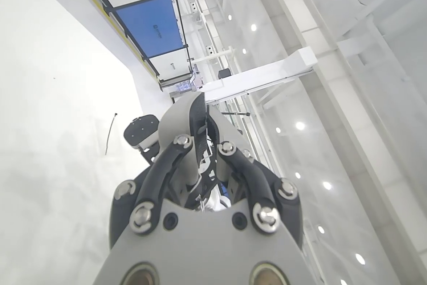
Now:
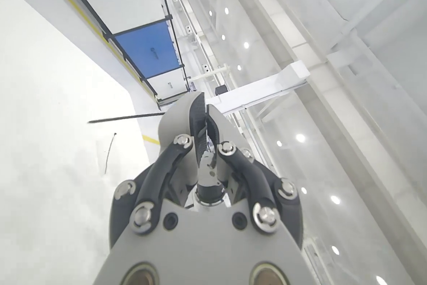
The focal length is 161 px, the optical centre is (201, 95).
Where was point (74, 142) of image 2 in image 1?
[72, 121]
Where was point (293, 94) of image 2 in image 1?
[298, 81]
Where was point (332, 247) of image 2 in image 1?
[318, 227]
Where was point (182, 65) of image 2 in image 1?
[185, 45]
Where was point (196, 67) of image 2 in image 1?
[199, 48]
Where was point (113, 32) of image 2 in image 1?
[114, 6]
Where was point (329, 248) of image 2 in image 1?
[316, 227]
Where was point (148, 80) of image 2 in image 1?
[150, 59]
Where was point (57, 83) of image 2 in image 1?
[51, 56]
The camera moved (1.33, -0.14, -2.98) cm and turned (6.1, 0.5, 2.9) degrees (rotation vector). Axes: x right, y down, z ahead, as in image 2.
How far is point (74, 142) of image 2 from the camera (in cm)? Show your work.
Same point in image 1: (72, 121)
Lens distortion: small
Without the rotation = (72, 121) rotated by (-6.1, -0.5, -2.9) degrees = (68, 146)
Disparity in x = 68 - 74 = -6 px, too small to triangulate
Depth by eye: about 33.3 cm
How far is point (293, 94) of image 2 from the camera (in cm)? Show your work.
Same point in image 1: (298, 81)
Lens distortion: small
Without the rotation = (298, 81) rotated by (-6.1, -0.5, -2.9) degrees = (295, 93)
Disparity in x = 295 - 293 = 2 px, too small to triangulate
Depth by eye: about 347.3 cm
